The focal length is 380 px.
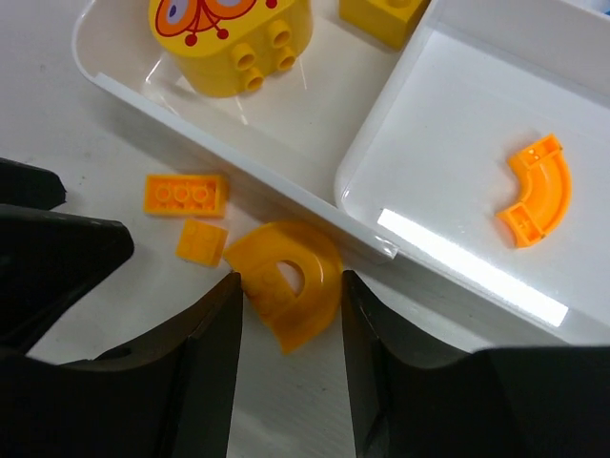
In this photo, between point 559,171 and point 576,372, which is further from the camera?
point 559,171

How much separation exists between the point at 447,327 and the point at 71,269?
0.133 metres

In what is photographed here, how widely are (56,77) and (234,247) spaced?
0.122m

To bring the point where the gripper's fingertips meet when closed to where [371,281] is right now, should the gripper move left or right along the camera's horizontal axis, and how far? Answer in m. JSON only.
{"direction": "right", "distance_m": 0.031}

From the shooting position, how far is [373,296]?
0.113 metres

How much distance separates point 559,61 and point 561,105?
17 mm

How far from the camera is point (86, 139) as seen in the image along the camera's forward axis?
171 mm

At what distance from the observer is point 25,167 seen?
135 millimetres

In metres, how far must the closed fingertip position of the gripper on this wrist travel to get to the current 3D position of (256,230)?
0.025

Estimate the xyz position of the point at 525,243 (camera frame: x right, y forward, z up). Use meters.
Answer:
(0.081, 0.139, -0.004)

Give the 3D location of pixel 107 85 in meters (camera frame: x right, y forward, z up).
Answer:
(-0.067, 0.124, 0.049)

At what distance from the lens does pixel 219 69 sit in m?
0.144

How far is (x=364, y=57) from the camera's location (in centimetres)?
16.2

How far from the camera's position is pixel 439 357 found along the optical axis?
0.067 metres

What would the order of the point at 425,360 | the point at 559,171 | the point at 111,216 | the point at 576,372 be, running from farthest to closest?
the point at 111,216
the point at 559,171
the point at 425,360
the point at 576,372

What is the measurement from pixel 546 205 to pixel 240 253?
11.9cm

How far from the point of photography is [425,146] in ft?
0.506

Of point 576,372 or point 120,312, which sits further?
point 120,312

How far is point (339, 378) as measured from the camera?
0.149 metres

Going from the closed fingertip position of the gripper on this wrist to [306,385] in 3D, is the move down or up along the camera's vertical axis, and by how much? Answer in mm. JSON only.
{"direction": "down", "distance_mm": 42}

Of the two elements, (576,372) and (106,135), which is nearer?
(576,372)

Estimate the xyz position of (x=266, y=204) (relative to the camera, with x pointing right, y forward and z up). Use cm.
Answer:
(-1.7, 16.0, 1.1)

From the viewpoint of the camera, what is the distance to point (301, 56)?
0.165 meters

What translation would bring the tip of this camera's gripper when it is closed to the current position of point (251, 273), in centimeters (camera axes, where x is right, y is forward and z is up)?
(-1.7, 0.1, 0.3)

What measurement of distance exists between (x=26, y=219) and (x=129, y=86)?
0.308ft

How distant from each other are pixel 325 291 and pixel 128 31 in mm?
129

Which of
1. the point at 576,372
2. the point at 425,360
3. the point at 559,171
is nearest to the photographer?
the point at 576,372
